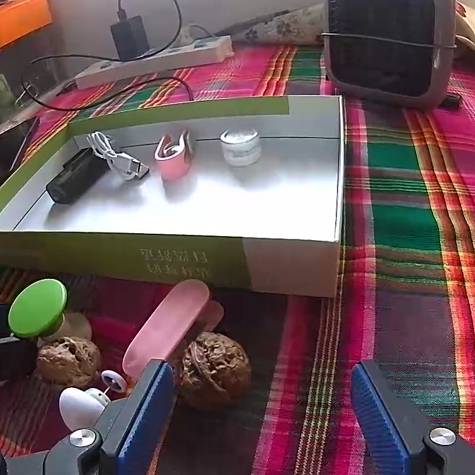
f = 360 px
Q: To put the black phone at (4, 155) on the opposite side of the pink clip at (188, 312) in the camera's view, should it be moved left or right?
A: right
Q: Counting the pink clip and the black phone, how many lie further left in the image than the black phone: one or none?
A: none
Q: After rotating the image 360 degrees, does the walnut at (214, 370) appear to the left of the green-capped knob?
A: no
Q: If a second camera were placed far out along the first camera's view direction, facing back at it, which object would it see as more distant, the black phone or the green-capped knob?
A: the green-capped knob
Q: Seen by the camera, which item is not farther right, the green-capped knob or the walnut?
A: the green-capped knob
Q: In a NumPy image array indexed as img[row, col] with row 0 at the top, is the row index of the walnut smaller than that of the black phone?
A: no
